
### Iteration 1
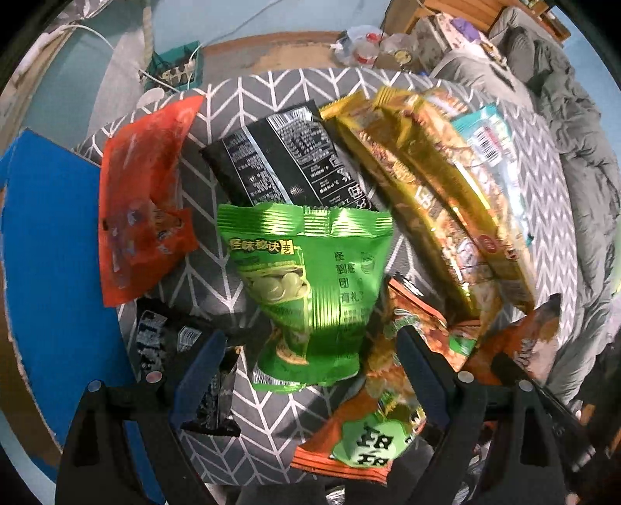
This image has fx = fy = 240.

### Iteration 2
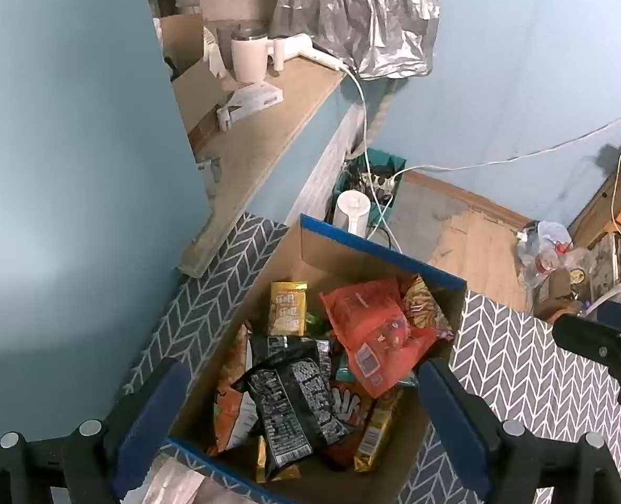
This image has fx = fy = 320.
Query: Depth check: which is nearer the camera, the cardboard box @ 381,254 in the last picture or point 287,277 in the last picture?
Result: The cardboard box @ 381,254 in the last picture.
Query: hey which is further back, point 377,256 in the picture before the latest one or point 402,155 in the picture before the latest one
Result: Point 402,155 in the picture before the latest one.
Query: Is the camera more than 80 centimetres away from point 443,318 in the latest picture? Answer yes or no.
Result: No.
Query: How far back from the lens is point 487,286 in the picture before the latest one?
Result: 14.8 centimetres.
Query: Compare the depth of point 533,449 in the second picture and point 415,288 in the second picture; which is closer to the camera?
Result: Point 533,449 in the second picture.
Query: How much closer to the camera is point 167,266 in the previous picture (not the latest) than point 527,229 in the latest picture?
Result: 125.4 centimetres.
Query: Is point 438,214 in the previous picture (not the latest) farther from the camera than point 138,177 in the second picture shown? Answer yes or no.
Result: No.
